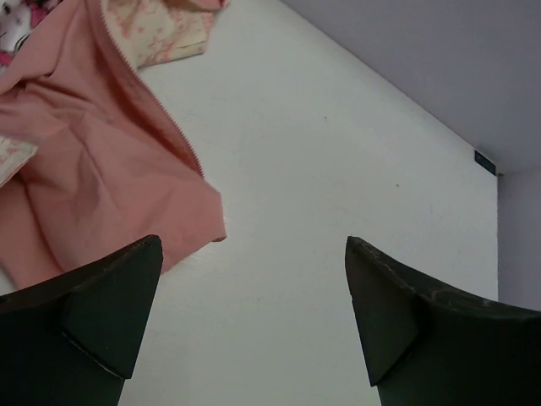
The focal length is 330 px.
Compute the depth of the spot at pixel 352,22 in camera coordinates. (Unit: centimetres) Digits only.
58.4
Is the spot at pixel 438,106 nearer the camera than the spot at pixel 453,19, or is it the reverse?
spot at pixel 453,19
Estimate depth: the spot at pixel 289,172. (Unit: centimetres) Digits only.
52.5
Range to the spot at pixel 193,97? (Unit: centimetres) Digits only.
46.0
The spot at pixel 483,156 — depth? (Unit: centimetres) Digits only.
86.1
Estimate the distance between the camera and the spot at pixel 483,375. (Unit: centimetres) Digits only.
5.9
What's the 3D distance the spot at pixel 453,19 to the spot at pixel 483,156? (Unit: centimetres) Digits only.
45.2
